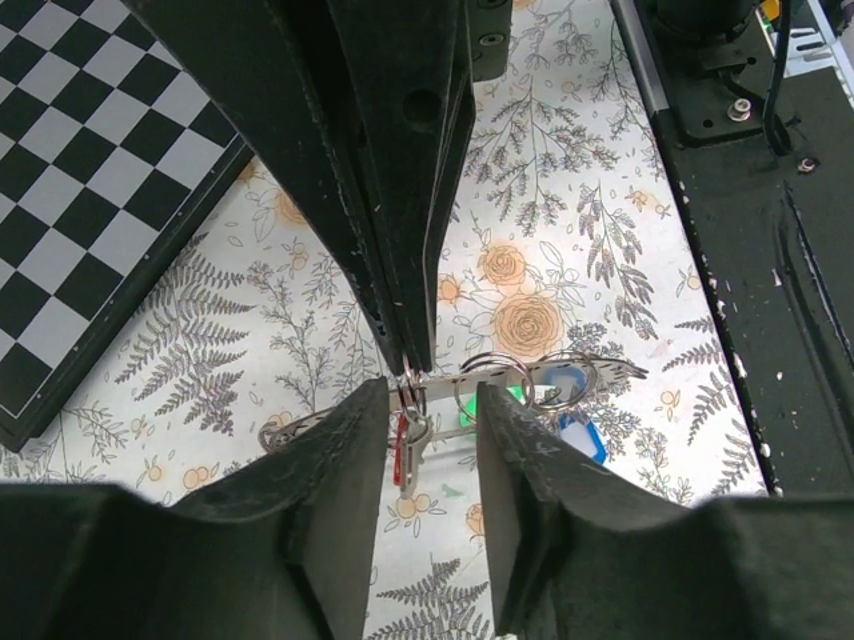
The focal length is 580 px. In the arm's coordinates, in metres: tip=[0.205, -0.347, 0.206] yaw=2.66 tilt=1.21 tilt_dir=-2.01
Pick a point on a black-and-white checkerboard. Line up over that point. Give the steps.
Black-and-white checkerboard: at (54, 147)
Spot straight below the gripper: (474, 467)
Offset right in the picture ≈ -0.291 m
Offset up in the picture ≈ 0.222 m
Picture right, in the arm's axes = (cos(yaw), sin(yaw)) = (cos(2.66), sin(2.66)) = (-0.886, 0.463)
Picture up, in the arm's axes = (-sin(yaw), cos(yaw)) = (-0.463, -0.886)
Move = offset right * picture right + offset up * picture up = -0.291 * (-0.886, 0.463) + 0.222 * (-0.463, -0.886) = (0.155, -0.331) m
New position = tip + move = (0.205, -0.347) + (0.155, -0.331) = (0.360, -0.678) m
Length of the move = sqrt(0.155^2 + (-0.331)^2) = 0.365 m
Lined up before the move (within 0.02 m)? 0.365 >= 0.02, so no
